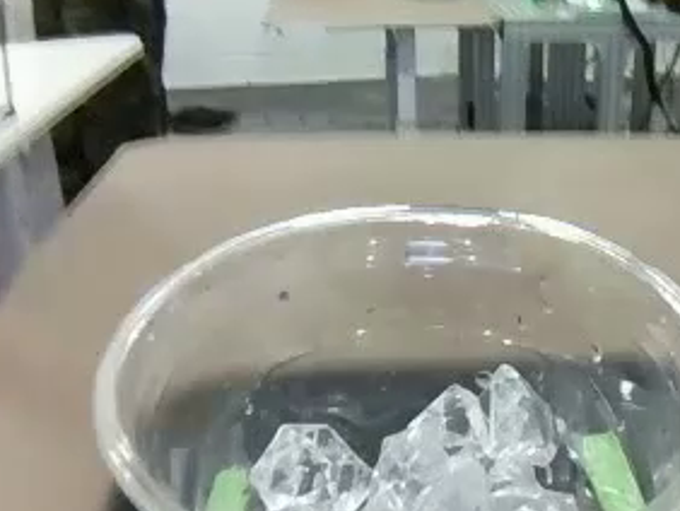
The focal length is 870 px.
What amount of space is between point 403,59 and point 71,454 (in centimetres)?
217.2

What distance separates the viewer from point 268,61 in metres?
4.174

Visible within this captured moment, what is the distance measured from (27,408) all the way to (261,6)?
3849 mm

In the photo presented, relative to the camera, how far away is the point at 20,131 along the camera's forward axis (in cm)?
77.6

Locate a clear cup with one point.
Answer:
(415, 341)

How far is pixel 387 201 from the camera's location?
62.3 cm

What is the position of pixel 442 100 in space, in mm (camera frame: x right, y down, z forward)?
(472, -727, 3990)

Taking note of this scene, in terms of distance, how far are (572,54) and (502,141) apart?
6.696ft

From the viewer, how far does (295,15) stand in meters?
2.297

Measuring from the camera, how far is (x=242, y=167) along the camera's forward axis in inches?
27.31

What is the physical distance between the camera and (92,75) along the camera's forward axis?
98.1 centimetres

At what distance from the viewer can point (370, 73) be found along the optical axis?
14.011 ft

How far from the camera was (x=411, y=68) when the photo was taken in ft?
7.929

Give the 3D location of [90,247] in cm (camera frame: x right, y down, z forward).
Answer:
(-16.6, -0.5, 56.3)

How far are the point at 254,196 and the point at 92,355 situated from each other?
0.744 ft
